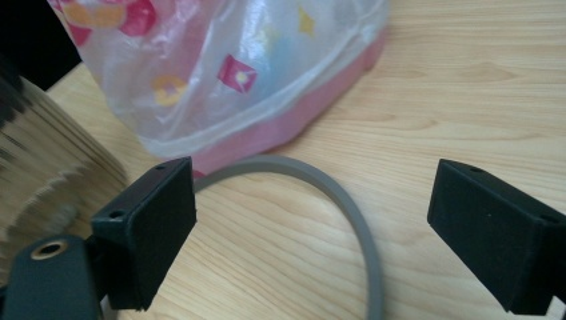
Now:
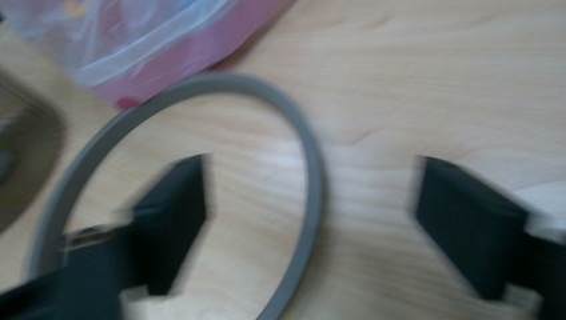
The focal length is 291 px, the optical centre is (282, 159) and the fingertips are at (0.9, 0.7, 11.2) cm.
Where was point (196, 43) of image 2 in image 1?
[261, 130]
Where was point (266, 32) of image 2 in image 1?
[318, 120]
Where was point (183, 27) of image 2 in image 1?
[253, 118]
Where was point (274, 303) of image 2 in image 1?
out of view
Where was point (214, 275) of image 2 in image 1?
out of view
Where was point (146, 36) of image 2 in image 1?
[220, 124]
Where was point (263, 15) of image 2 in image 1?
[319, 108]
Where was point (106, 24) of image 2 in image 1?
[189, 114]
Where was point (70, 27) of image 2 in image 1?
[156, 112]
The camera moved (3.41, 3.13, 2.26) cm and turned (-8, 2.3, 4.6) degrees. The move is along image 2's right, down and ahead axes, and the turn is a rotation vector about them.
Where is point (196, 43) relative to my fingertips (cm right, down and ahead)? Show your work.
In image 1: (261, 130)
Lens distortion: small
Without the rotation = (261, 130) rotated by (8, -2.3, -4.6) degrees = (245, 90)
Disparity in x = 245 - 196 = 49 px
Pixels from centre = 245 - 282 = -37 px
Depth = (focal length * move right - pixels from centre * move ahead) / disparity = (291 * 3.41 - (-37) * 2.26) / 49 = (992.31 - (-83.62)) / 49 = 1075.93 / 49 = 22.0 cm
Right of the camera = (x - centre x) * depth / focal length = (196 - 282) * 22.0 / 291 = -6.5 cm
Down from the camera = (y - centre y) * depth / focal length = (43 - 159) * 22.0 / 291 = -8.8 cm
From the fingertips = (right, down, depth) - fingertips = (-6.5, -8.8, 22.0) - (0.9, 0.7, 11.2) = (-7.4, -9.5, 10.8) cm
Between the fingers? no
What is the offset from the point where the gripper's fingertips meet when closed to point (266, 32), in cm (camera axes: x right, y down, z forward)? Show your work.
In image 1: (318, 120)
Lens distortion: small
Without the rotation = (318, 120) rotated by (8, -2.3, -4.6) degrees = (302, 75)
Disparity in y = 75 - 32 = 43 px
Pixels from centre = 75 - 159 = -84 px
Depth = (focal length * move down - pixels from centre * move ahead) / disparity = (291 * 3.13 - (-84) * 2.26) / 43 = (910.83 - (-189.84)) / 43 = 1100.67 / 43 = 25.6 cm
Right of the camera = (x - centre x) * depth / focal length = (266 - 282) * 25.6 / 291 = -1.4 cm
Down from the camera = (y - centre y) * depth / focal length = (32 - 159) * 25.6 / 291 = -11.2 cm
From the fingertips = (right, down, depth) - fingertips = (-1.4, -11.2, 25.6) - (0.9, 0.7, 11.2) = (-2.3, -11.9, 14.4) cm
Between the fingers? no
